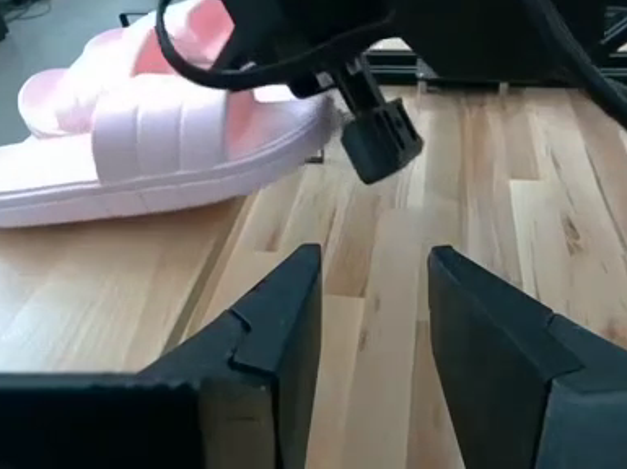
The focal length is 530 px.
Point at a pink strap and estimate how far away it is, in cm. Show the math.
Position in the image: (162, 116)
Endpoints: (92, 133), (240, 114)
Apparent size = √((240 − 92)² + (133 − 114)²) = 149 px
Real size ≈ 10.8 cm
Distance = focal length × real size ÷ apparent size = 530 × 10.8 ÷ 149 = 38.4 cm
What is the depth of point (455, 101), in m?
0.70
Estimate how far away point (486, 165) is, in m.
0.59
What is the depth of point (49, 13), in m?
3.62
